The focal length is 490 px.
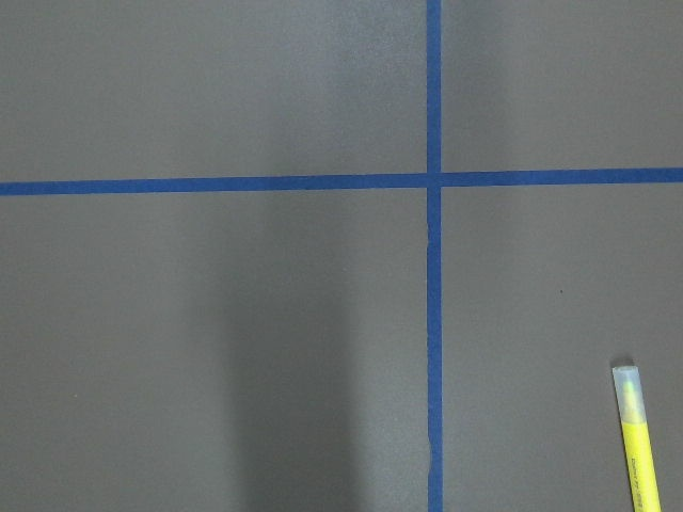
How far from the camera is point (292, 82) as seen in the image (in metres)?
0.357

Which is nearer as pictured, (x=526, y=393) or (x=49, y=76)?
(x=526, y=393)

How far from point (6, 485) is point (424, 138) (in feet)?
1.350

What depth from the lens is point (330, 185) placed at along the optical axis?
355 mm

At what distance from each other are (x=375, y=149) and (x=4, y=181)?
0.285 m

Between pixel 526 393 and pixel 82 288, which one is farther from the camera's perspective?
pixel 82 288

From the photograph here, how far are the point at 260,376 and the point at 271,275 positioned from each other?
7.4cm

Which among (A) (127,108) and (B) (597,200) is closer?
(B) (597,200)

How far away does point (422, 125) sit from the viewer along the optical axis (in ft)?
1.146

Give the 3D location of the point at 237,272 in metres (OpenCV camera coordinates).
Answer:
(-0.077, 0.014, 0.361)

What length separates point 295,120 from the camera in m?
0.357

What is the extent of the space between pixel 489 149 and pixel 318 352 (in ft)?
0.617

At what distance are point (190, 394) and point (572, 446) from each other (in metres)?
0.274

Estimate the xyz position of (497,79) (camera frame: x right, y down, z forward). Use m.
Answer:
(0.109, -0.122, 0.345)

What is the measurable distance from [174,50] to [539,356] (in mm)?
344

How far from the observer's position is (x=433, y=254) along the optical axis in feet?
1.144

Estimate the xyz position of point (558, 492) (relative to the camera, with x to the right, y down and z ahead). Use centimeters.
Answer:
(15.1, 16.6, 34.1)

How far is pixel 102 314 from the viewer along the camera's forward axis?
14.57 inches

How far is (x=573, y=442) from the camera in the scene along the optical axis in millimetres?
340

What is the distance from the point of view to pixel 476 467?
346 mm

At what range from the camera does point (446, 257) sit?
1.141ft
